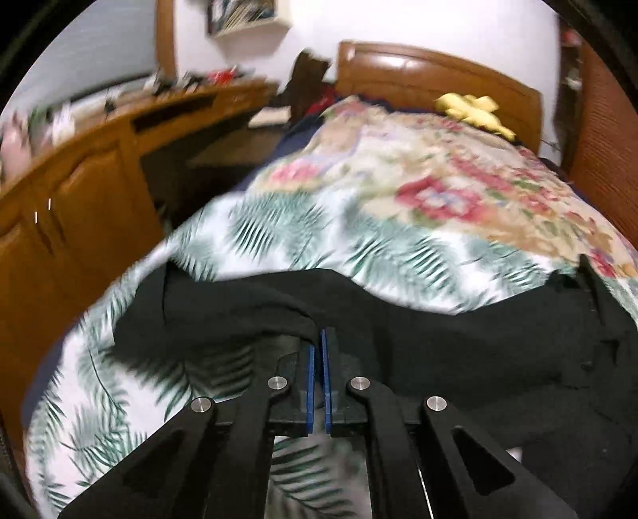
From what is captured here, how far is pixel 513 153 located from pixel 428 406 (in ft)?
3.993

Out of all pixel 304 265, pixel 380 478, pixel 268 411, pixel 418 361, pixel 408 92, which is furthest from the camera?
pixel 408 92

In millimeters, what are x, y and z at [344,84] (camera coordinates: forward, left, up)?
(1226, -172, 1133)

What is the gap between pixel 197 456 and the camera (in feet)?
0.153

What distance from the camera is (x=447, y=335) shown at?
6.36 inches

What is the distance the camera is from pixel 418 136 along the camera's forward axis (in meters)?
0.732

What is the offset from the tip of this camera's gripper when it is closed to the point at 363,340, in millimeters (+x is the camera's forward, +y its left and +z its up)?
(27, -31, -13)

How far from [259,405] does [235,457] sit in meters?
0.022

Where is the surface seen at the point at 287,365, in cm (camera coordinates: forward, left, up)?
(9.3, 1.1, -3.8)

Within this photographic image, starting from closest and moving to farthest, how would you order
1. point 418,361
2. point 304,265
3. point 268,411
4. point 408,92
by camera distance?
1. point 268,411
2. point 418,361
3. point 304,265
4. point 408,92

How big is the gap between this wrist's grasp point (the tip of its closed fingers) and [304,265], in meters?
0.090

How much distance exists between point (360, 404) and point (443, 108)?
1.485m

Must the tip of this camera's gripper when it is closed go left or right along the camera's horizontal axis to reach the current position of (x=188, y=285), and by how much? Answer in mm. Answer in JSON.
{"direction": "left", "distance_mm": 98}

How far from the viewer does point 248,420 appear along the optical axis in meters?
0.060

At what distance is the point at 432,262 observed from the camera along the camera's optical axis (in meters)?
0.225

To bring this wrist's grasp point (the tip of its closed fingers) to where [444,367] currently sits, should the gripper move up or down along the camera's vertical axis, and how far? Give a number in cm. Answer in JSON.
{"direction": "down", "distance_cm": 3.4}

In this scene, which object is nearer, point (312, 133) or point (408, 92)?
point (312, 133)

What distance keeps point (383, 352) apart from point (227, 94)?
1304 millimetres

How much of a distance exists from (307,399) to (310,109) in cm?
116.9

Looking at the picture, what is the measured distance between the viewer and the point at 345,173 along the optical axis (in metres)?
0.407

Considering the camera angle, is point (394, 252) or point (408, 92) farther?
point (408, 92)

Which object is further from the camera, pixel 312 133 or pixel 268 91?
pixel 268 91

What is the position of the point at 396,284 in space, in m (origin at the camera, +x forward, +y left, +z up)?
(0.199, -0.067, -0.013)

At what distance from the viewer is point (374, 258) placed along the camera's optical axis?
8.83 inches

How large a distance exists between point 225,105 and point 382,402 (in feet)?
4.328

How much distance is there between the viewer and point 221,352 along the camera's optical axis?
0.477 feet

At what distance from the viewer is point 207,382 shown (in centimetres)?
13.8
